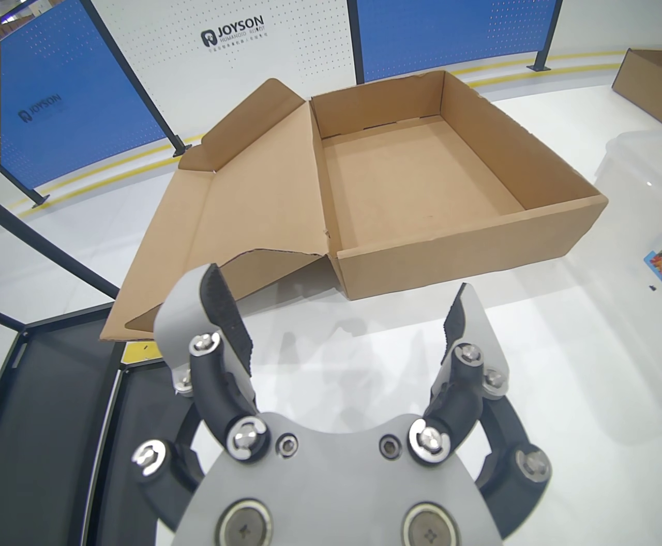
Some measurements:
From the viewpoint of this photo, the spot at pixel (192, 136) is 177.5cm away.
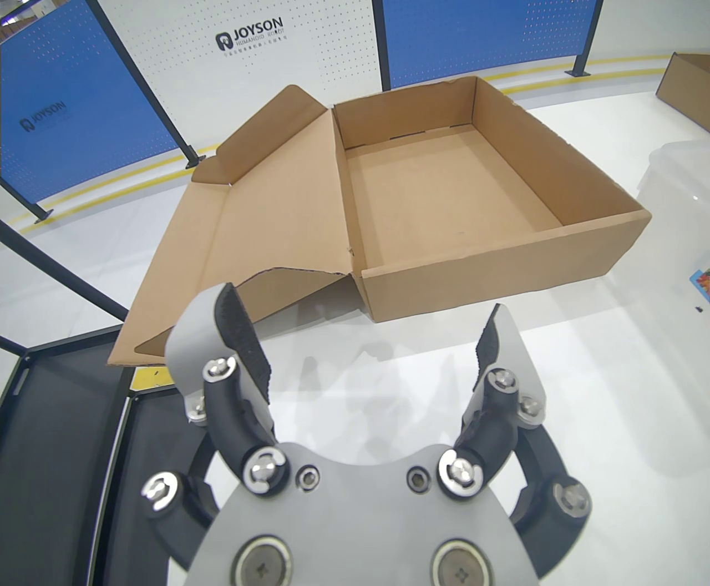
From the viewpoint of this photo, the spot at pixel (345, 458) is 17.9cm away.
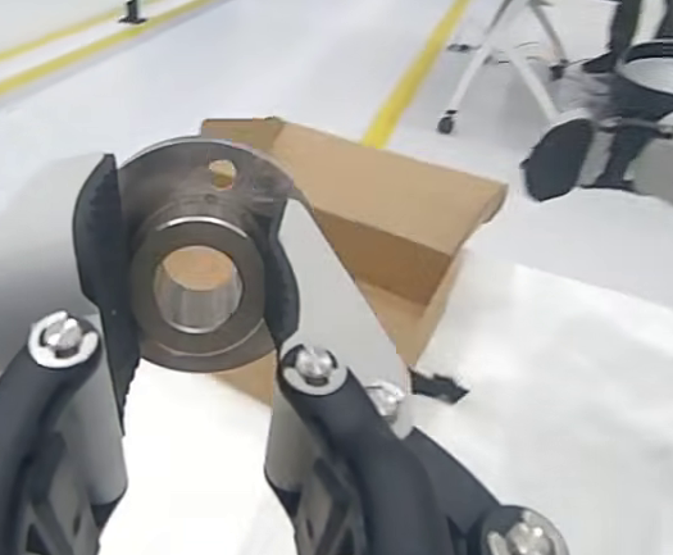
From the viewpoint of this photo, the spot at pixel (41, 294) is 9.4cm away.
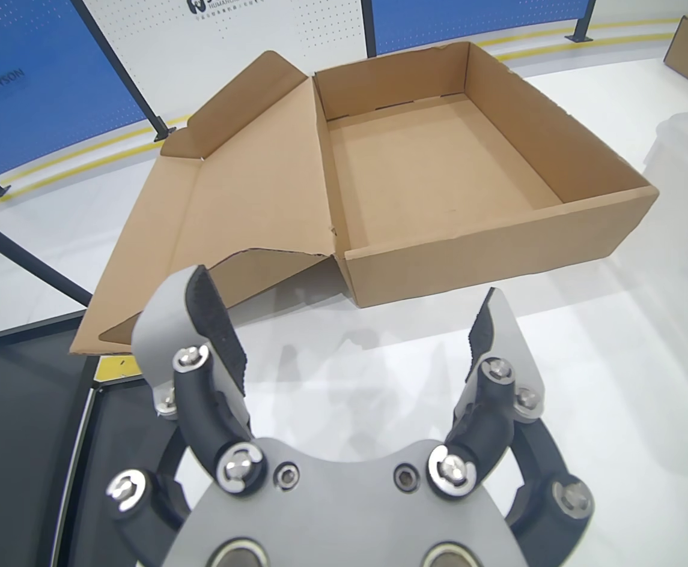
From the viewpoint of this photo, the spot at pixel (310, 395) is 20.2cm away.
